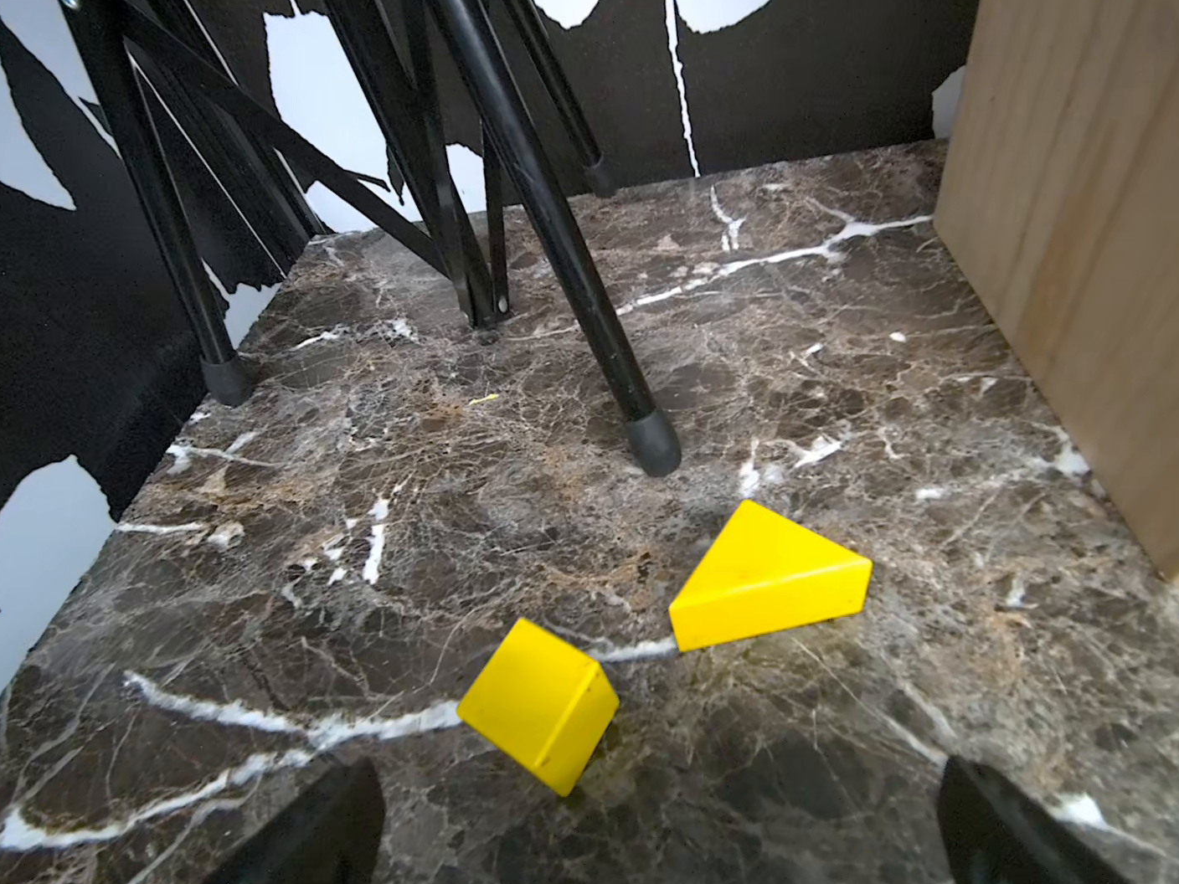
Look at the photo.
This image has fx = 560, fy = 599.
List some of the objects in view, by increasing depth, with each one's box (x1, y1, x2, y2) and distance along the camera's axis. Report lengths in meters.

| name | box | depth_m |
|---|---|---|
| yellow cube | [457, 619, 619, 796] | 0.142 |
| yellow triangular block | [670, 501, 873, 650] | 0.157 |

